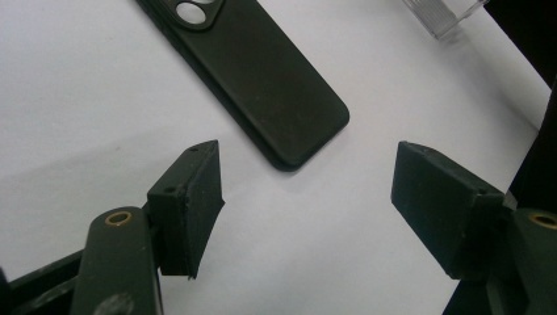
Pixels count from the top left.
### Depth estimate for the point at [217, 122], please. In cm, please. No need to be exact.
17 cm

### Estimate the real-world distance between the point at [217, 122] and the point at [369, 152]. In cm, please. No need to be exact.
12 cm

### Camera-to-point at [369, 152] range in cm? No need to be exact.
21 cm

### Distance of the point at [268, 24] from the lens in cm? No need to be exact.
20 cm

